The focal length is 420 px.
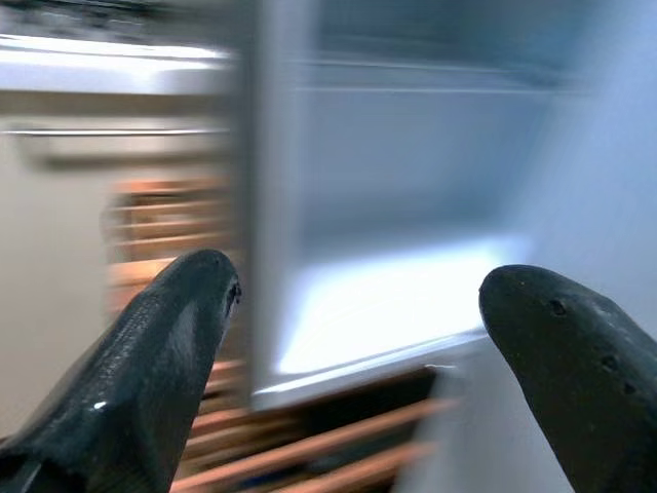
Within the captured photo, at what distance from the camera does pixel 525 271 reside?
0.09m

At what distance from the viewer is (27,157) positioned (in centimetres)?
54.0

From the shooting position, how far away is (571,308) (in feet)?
0.24

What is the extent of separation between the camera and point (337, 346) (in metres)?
0.36

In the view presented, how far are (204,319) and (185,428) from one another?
2.0cm

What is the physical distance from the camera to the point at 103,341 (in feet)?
0.20

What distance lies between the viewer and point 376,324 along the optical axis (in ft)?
1.24

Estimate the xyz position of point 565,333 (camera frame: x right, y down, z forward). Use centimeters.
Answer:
(4.1, 1.6, 7.1)

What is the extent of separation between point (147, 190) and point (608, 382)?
2.029 ft

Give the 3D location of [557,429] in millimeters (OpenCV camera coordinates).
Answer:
(43, 36, 77)

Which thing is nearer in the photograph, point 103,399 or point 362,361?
point 103,399

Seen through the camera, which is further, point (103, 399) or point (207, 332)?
point (207, 332)

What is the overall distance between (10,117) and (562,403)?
649 mm

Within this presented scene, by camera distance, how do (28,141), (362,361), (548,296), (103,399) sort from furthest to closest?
(28,141), (362,361), (548,296), (103,399)

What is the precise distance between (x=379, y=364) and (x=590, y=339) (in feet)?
1.00

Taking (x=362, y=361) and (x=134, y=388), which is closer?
(x=134, y=388)

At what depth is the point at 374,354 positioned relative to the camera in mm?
360

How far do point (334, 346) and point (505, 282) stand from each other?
27.9 cm

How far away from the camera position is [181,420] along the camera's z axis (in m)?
0.07

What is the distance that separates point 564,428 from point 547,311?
2.2 centimetres

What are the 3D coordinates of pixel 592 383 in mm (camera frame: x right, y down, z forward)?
(43, 23, 66)

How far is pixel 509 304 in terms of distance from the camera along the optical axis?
89 mm

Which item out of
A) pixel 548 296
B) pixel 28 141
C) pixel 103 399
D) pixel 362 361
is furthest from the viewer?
pixel 28 141
